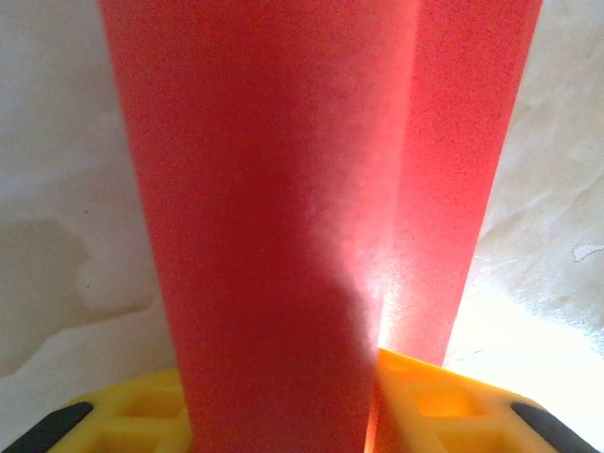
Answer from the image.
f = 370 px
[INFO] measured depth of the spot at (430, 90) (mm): 74
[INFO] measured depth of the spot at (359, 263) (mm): 64
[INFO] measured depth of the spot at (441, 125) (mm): 78
